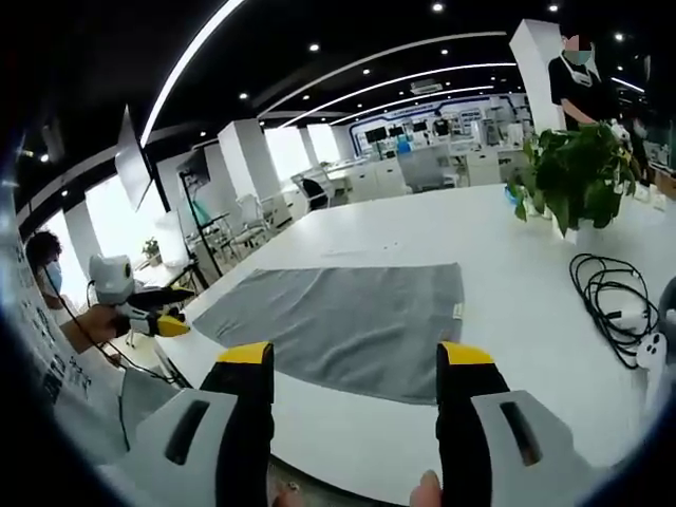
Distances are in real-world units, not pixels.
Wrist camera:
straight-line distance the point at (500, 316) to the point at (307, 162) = 624 centimetres
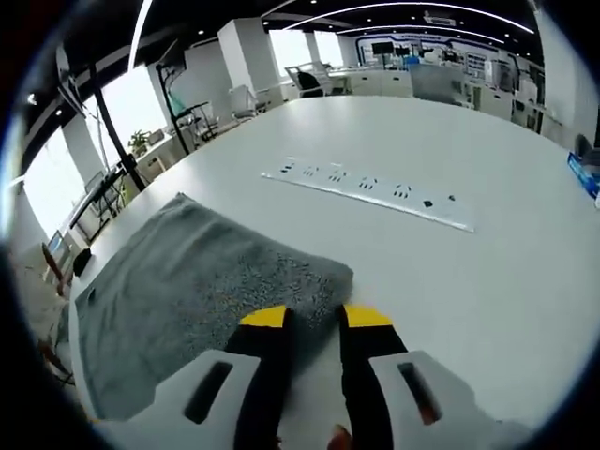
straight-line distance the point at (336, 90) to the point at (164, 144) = 218 centimetres
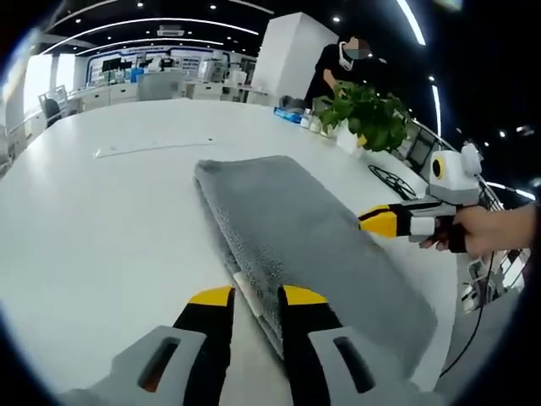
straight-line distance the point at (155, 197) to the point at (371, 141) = 61 centimetres
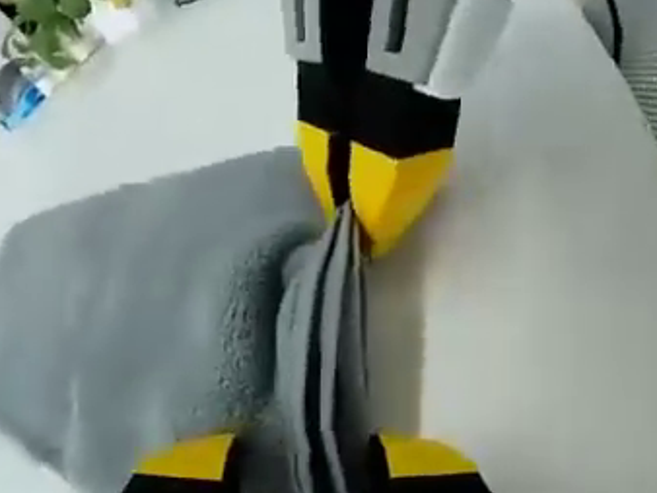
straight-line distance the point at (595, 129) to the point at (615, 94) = 3 centimetres
